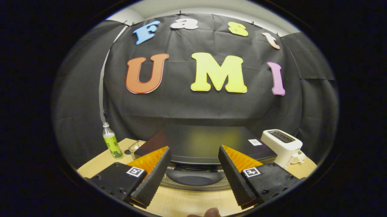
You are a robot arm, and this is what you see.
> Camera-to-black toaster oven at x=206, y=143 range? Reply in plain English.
I'd say 23.2 centimeters.
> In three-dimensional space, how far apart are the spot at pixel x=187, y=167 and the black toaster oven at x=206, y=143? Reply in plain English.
About 9.1 centimeters apart.
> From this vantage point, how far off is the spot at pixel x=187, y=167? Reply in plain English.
Maybe 15.4 centimeters.
